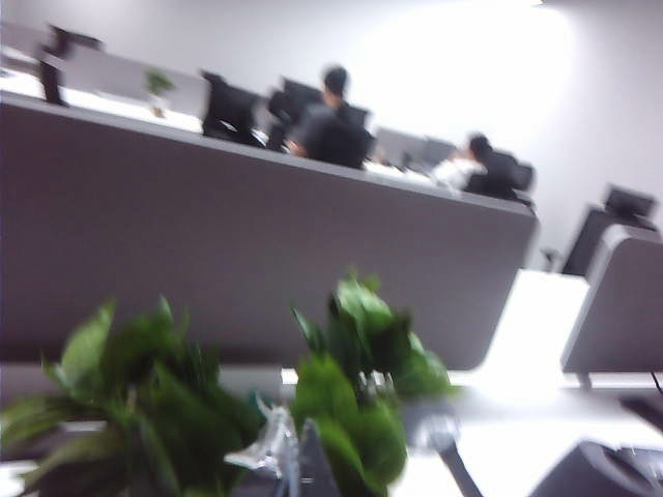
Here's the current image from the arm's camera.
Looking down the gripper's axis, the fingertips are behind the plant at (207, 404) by 155 mm.
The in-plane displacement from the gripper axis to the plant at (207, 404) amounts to 79 mm to the left and 158 mm down.
